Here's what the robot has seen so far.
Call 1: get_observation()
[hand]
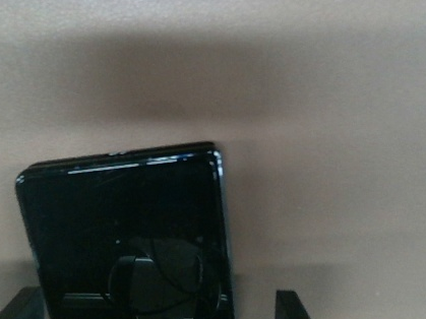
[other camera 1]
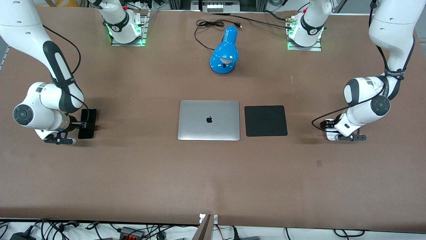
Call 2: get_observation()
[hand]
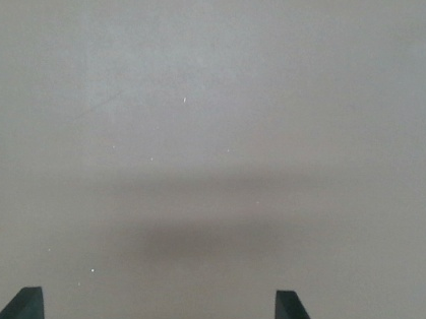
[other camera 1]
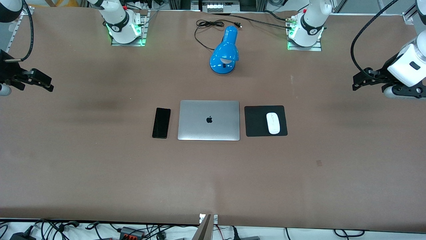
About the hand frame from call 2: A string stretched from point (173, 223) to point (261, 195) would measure 0.131 metres.
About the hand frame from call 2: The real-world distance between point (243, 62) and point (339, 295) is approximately 0.366 metres.
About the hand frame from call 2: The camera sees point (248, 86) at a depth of 0.544 metres.
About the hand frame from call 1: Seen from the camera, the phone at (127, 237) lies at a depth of 0.138 metres.
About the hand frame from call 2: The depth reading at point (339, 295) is 0.591 metres.
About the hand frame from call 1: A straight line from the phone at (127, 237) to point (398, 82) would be 0.108 metres long.
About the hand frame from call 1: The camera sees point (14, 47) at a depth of 0.124 metres.
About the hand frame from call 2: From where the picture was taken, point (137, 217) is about 0.555 metres away.
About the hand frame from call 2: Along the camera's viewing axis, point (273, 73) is 0.544 metres out.
